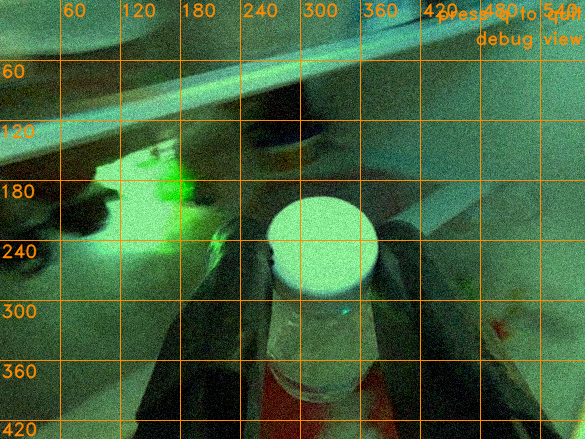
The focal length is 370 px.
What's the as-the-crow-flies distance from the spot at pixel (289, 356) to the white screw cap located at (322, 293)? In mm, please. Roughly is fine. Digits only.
40
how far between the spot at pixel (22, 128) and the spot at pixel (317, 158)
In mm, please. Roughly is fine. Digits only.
384
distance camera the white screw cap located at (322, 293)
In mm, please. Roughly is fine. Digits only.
82
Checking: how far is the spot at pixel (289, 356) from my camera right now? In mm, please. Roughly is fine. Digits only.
112
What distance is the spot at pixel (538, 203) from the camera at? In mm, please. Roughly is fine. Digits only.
329
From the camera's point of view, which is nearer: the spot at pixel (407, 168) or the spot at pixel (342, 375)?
spot at pixel (342, 375)
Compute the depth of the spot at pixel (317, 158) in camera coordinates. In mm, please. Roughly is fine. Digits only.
484
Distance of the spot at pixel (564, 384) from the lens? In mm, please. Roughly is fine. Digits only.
382
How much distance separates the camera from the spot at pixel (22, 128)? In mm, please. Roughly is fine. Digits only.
123
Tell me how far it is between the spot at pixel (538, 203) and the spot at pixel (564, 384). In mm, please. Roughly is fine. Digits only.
204
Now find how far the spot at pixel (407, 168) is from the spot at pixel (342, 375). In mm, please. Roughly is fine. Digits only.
320
